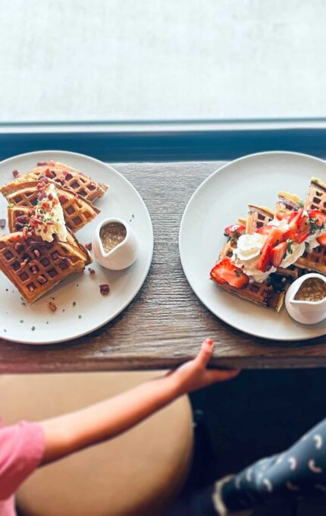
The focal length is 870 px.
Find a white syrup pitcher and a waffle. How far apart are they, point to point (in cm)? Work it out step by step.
White syrup pitcher: at (118, 250), depth ≈ 112.8 cm
Waffle: at (67, 200), depth ≈ 116.8 cm
Difference across the image ≈ 9.8 cm
Depth difference = 116.8 - 112.8 = 4.0 cm
Total distance = √(difference across the image² + depth difference²) = √(9.8² + 4.0²) = 10.6 cm
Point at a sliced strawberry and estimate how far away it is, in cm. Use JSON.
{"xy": [229, 274], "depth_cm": 113.8}
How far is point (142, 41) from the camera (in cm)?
148.9
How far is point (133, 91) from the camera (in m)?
1.49
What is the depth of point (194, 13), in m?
1.49
